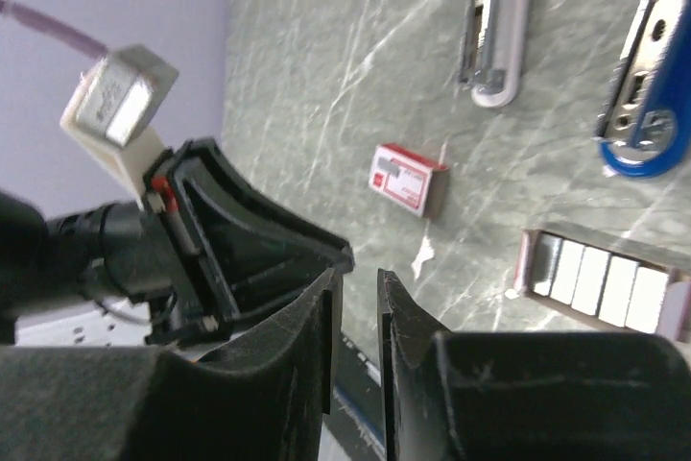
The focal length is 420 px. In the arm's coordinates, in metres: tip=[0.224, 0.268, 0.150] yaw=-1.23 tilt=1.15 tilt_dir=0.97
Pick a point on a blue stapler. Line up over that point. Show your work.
Blue stapler: at (682, 29)
Where the gripper would land: (561, 255)
Error right in the picture ≈ 0.062 m
Error up in the picture ≈ 0.098 m
Picture right, in the arm's axes = (cos(yaw), sin(yaw)) = (cos(-1.23), sin(-1.23)) = (0.334, -0.942)
Picture up, in the arm's axes = (-sin(yaw), cos(yaw)) = (0.942, 0.334)
Move = error right * picture right + error up * picture up = 0.062 * (0.334, -0.942) + 0.098 * (0.942, 0.334) = (0.113, -0.026) m
Target = tip + move = (0.224, 0.268) + (0.113, -0.026) = (0.337, 0.242) m
Distance to move = sqrt(0.113^2 + (-0.026)^2) = 0.116 m
Lined up to begin with (within 0.02 m)? 0.116 >= 0.02, so no
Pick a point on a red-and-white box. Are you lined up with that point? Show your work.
Red-and-white box: at (408, 177)
Where the gripper would land: (561, 255)
Error right in the picture ≈ -0.113 m
Error up in the picture ≈ 0.050 m
Picture right, in the arm's axes = (cos(yaw), sin(yaw)) = (cos(-1.23), sin(-1.23)) = (0.334, -0.942)
Picture up, in the arm's axes = (-sin(yaw), cos(yaw)) = (0.942, 0.334)
Move = error right * picture right + error up * picture up = -0.113 * (0.334, -0.942) + 0.050 * (0.942, 0.334) = (0.009, 0.123) m
Target = tip + move = (0.224, 0.268) + (0.009, 0.123) = (0.233, 0.391) m
Distance to move = sqrt(0.009^2 + 0.123^2) = 0.123 m
Lined up (within 0.02 m)? 0.123 >= 0.02, so no
